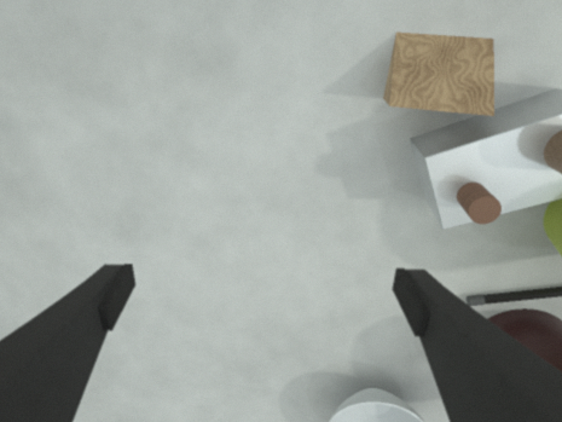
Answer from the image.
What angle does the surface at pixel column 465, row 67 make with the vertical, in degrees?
46 degrees

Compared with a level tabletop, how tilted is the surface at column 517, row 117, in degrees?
90 degrees

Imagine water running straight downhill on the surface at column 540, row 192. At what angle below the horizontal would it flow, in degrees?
0 degrees

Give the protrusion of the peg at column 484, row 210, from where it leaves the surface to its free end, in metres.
0.024 metres

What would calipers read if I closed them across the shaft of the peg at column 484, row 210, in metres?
0.015 metres

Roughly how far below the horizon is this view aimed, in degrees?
67 degrees

